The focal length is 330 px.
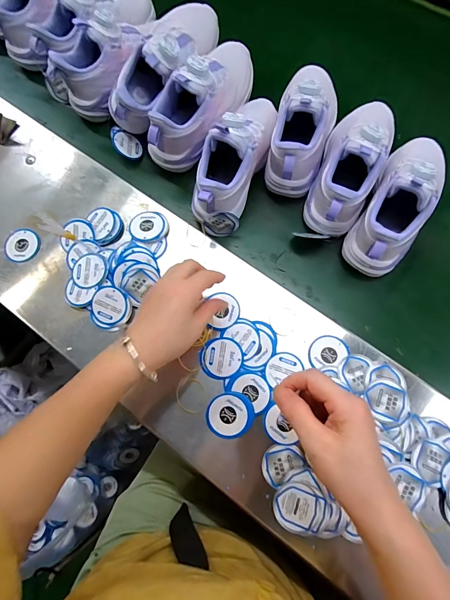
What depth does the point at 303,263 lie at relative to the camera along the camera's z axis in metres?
0.467

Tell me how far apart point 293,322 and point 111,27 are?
47.5 cm

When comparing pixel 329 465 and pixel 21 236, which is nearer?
pixel 329 465

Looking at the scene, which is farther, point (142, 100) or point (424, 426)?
point (142, 100)

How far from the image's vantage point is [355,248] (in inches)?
16.75

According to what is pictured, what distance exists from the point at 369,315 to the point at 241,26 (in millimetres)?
588

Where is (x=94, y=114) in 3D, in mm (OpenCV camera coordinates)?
(-206, -291, 520)

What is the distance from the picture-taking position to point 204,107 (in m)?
0.437

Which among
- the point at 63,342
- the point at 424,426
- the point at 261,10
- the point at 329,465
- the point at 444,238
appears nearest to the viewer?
the point at 329,465

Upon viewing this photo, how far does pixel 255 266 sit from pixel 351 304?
14.0 centimetres

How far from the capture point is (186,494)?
0.487m

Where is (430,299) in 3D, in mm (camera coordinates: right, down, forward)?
(274, -1, 440)

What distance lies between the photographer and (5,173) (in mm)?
493

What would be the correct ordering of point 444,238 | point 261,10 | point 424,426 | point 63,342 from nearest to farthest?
point 424,426
point 63,342
point 444,238
point 261,10

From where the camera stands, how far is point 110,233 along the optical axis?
454 millimetres

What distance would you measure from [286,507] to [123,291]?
31.2cm

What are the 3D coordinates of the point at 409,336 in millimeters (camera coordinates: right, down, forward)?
(239, 48, 430)

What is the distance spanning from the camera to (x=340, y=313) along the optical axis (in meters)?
0.444

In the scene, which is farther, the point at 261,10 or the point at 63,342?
the point at 261,10

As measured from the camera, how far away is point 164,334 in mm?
312

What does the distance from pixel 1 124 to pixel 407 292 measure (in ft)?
2.062

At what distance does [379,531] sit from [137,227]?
0.411 metres

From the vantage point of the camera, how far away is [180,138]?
44.9 centimetres
